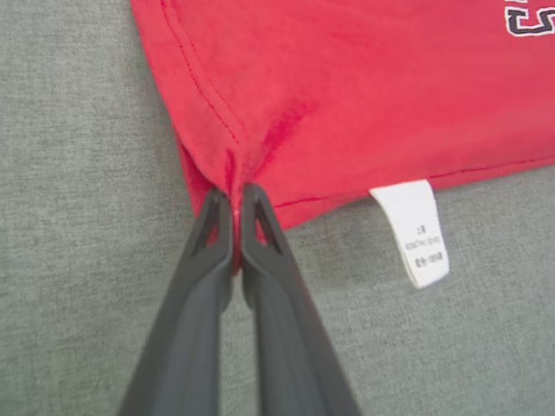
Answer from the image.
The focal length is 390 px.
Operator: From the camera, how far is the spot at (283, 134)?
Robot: 15.0 cm.
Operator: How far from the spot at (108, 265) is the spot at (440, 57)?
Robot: 18.5 cm.
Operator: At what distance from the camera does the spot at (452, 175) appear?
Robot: 17.8 cm.
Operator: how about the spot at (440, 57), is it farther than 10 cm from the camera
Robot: Yep.
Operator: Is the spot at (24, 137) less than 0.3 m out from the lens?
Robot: Yep.
